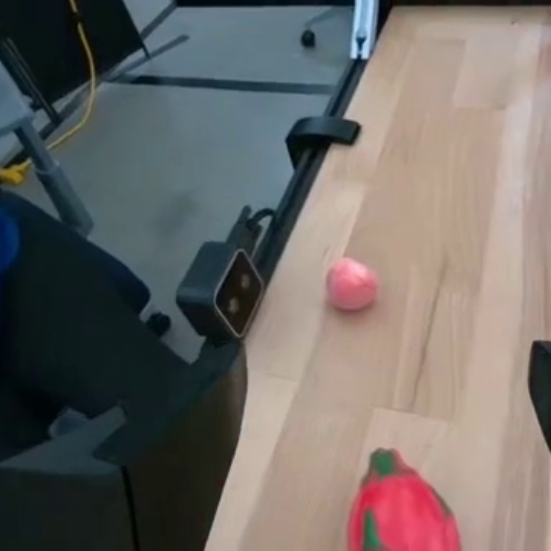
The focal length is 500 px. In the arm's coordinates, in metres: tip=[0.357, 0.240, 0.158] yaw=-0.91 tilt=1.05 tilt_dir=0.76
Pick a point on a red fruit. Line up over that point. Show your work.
Red fruit: at (401, 513)
Where the gripper would land: (413, 507)
Gap right in the image ≈ -0.005 m
Gap up in the image ≈ -0.002 m
Image right, in the arm's axes = (cos(yaw), sin(yaw)) = (cos(-0.91), sin(-0.91)) = (0.614, -0.790)
Image up, in the arm's axes = (-sin(yaw), cos(yaw)) = (0.790, 0.614)
Move = gap right × image right + gap up × image up = -0.005 × (0.614, -0.790) + (-0.002) × (0.790, 0.614) = (-0.005, 0.003) m
Goal = tip + move = (0.357, 0.240) + (-0.005, 0.003) = (0.352, 0.243) m
Distance to move = √((-0.005)² + 0.003²) = 0.006 m
Lined up to begin with (within 0.02 m)? 0.006 < 0.02, so yes
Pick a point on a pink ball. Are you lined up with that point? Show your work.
Pink ball: at (349, 283)
Where the gripper would land: (413, 507)
Gap right in the image ≈ -0.027 m
Gap up in the image ≈ 0.133 m
Image right, in the arm's axes = (cos(yaw), sin(yaw)) = (cos(-0.91), sin(-0.91)) = (0.614, -0.790)
Image up, in the arm's axes = (-sin(yaw), cos(yaw)) = (0.790, 0.614)
Move = gap right × image right + gap up × image up = -0.027 × (0.614, -0.790) + 0.133 × (0.790, 0.614) = (0.088, 0.103) m
Goal = tip + move = (0.357, 0.240) + (0.088, 0.103) = (0.445, 0.343) m
Distance to move = √(0.088² + 0.103²) = 0.135 m
Lined up (within 0.02 m)? 0.135 ≥ 0.02, so no
